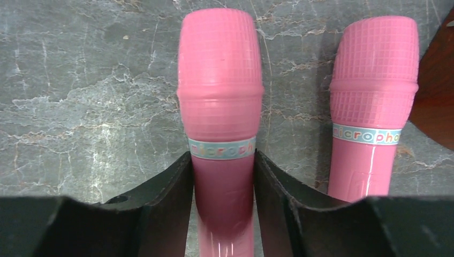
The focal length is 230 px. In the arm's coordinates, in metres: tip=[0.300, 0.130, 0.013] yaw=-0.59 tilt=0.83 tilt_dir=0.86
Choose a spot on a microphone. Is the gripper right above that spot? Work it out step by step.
Microphone: at (374, 84)
Where the gripper would land: (223, 155)
Offset right in the picture ≈ 0.077 m
Offset up in the picture ≈ 0.043 m
Picture right, in the arm's axes = (cos(yaw), sin(yaw)) = (cos(-0.59), sin(-0.59)) = (0.831, -0.556)
Picture up, in the arm's axes = (-sin(yaw), cos(yaw)) = (0.556, 0.831)
Move = offset right * picture right + offset up * picture up = 0.077 * (0.831, -0.556) + 0.043 * (0.556, 0.831) = (0.088, -0.007) m
New position = tip + move = (0.300, 0.130) + (0.088, -0.007) = (0.388, 0.123) m
Length of the move = sqrt(0.088^2 + (-0.007)^2) = 0.088 m
Lined up (within 0.02 m)? 0.088 >= 0.02, so no
